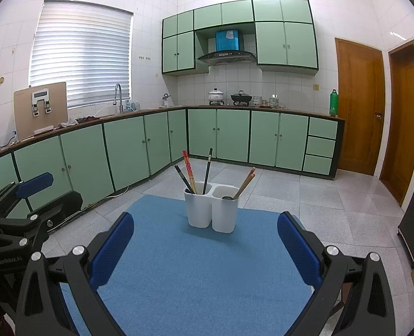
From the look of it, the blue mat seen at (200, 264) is 0.4 metres from the camera.
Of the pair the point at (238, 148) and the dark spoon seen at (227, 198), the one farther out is the point at (238, 148).
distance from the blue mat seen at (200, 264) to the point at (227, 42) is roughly 2.6 metres
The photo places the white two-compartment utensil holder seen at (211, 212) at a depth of 0.5 metres.
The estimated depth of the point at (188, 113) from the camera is 2.4 metres.
